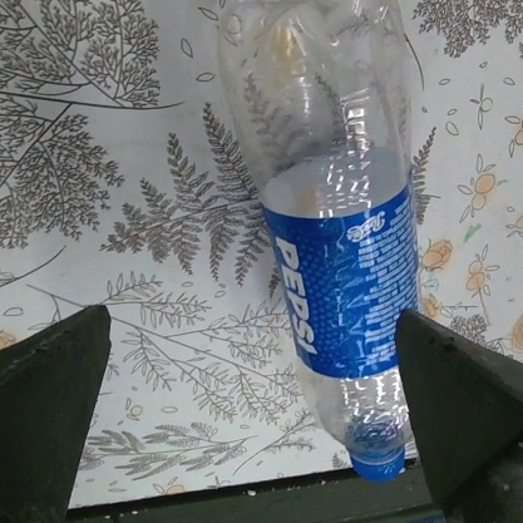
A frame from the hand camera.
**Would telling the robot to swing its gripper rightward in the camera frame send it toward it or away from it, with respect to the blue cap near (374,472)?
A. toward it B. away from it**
A

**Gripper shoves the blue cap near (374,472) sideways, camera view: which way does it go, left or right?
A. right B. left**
A

